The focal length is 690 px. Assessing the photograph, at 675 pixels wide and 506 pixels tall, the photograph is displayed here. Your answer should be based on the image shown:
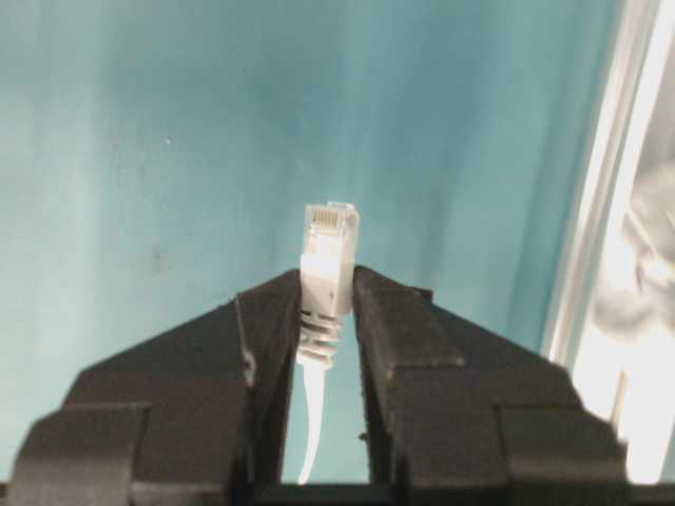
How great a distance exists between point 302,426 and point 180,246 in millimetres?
68

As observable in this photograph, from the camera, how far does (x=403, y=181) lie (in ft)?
0.650

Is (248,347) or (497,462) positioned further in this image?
(248,347)

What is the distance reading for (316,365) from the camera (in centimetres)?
16.3

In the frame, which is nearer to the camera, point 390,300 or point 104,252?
point 390,300

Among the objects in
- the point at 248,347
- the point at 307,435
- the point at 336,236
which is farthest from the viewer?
the point at 307,435

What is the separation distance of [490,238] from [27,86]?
0.139m

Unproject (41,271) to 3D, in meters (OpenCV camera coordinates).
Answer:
(-0.087, 0.003, 0.204)

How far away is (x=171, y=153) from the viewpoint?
19.6 cm

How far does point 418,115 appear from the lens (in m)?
0.194

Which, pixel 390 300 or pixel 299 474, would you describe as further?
pixel 299 474

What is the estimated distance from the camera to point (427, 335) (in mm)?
100

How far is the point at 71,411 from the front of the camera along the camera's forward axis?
0.075 metres

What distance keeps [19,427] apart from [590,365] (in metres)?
0.171

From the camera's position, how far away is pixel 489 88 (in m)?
0.192

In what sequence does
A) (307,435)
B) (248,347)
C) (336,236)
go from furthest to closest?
(307,435), (336,236), (248,347)

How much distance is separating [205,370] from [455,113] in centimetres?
13.1

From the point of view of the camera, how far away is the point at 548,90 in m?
0.192

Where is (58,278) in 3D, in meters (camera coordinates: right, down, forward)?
(-0.082, 0.005, 0.205)

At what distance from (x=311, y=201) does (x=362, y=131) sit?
0.025 meters

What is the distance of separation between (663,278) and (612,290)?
0.013 m

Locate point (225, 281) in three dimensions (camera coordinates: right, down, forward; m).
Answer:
(-0.032, 0.006, 0.205)

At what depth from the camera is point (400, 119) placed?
0.194 m
